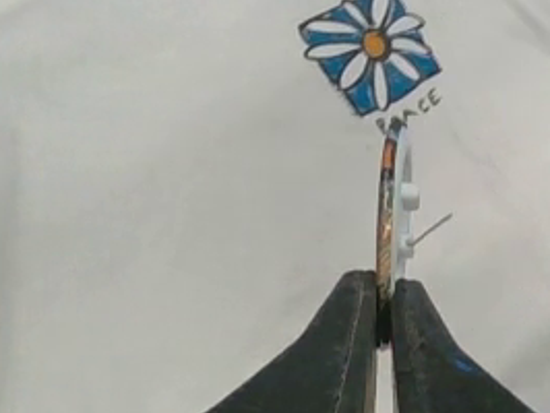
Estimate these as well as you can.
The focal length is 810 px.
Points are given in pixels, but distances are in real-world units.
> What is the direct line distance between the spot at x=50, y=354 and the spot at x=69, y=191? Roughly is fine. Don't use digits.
Three inches
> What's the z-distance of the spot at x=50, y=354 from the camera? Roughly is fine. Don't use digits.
Fifteen inches
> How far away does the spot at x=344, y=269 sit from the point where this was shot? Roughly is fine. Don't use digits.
Seventeen inches
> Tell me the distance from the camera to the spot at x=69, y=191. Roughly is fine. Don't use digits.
Sixteen inches
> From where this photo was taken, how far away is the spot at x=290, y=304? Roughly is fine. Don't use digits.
Seventeen inches
